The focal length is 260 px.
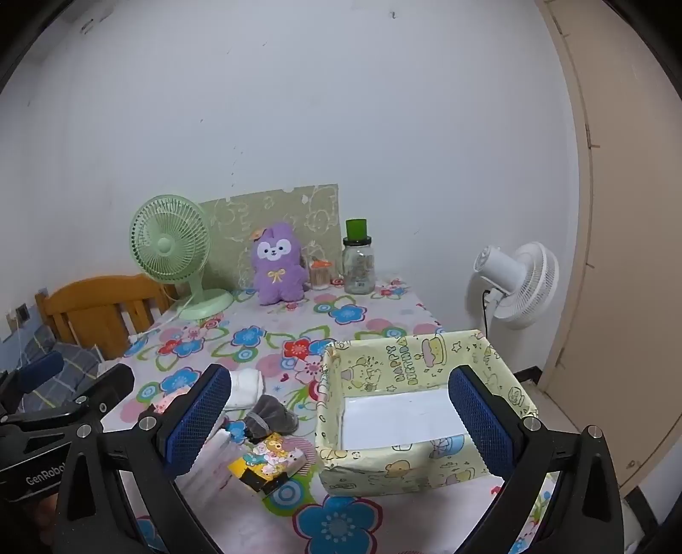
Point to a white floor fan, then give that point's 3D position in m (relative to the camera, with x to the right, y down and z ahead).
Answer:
(518,284), at (0.532, -0.024, 0.648)

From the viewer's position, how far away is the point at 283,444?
9.94 inches

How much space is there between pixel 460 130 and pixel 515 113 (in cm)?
29.0

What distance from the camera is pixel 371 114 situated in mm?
624

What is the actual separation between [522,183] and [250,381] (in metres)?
1.025

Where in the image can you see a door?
(631, 256)

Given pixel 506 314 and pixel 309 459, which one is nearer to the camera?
pixel 309 459

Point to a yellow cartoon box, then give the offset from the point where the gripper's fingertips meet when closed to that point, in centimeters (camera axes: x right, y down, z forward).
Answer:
[409,362], offset (8.5, 5.0, 17.6)

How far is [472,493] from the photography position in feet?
0.597

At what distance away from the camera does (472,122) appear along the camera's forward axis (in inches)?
25.23

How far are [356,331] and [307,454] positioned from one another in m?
0.280

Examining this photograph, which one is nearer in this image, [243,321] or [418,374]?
[418,374]

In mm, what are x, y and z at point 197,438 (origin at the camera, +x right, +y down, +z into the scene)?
(-48, 50, 69)

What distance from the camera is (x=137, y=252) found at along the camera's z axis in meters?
0.489

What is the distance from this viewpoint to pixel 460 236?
0.786 m

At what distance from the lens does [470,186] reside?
0.725m

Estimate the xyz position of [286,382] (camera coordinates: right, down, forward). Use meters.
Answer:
(-0.081, 0.139, 0.382)

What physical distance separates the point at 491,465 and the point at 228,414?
0.348m

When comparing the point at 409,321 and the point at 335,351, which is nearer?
the point at 335,351

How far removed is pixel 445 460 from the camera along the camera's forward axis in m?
0.164
